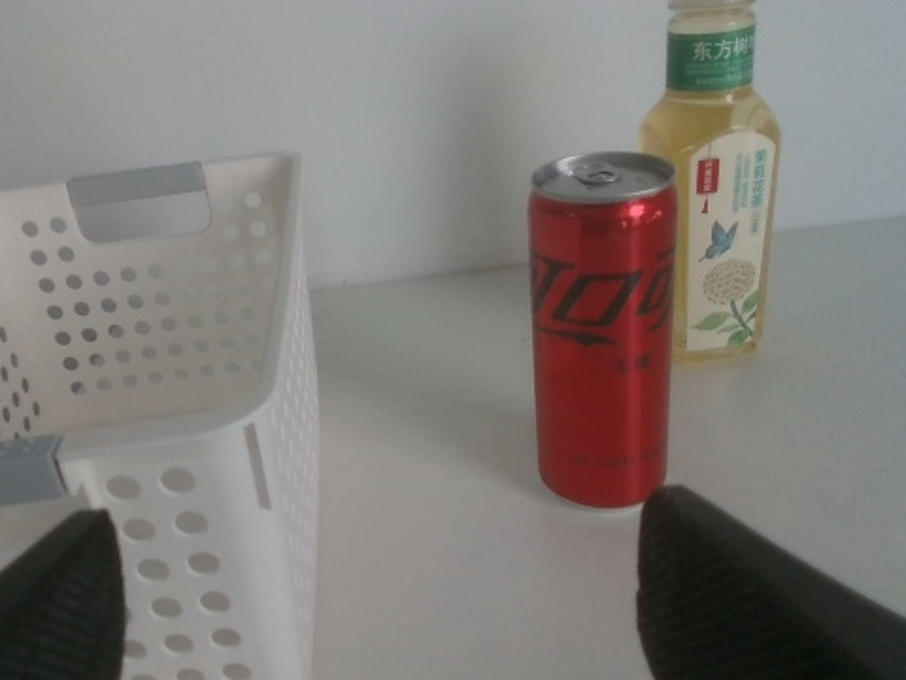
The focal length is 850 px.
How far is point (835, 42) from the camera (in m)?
0.552
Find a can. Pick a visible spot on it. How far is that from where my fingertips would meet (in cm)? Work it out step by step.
Where the fingertips would meet: pixel (395, 550), depth: about 11.9 cm
Can: pixel (604, 329), depth: about 32.3 cm
Forward = object depth - fingertip depth = 32.3 - 11.9 = 20.4 cm
Right of the fingertips: about 8.5 cm
Down from the fingertips: about -3.4 cm
Total distance = sqrt(forward^2 + right^2 + down^2) = sqrt(20.4^2 + 8.5^2 + (-3.4)^2) = 22.4 cm
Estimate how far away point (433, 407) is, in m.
0.482
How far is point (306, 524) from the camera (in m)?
0.343
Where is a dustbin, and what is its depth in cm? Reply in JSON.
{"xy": [42, 380], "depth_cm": 49.1}
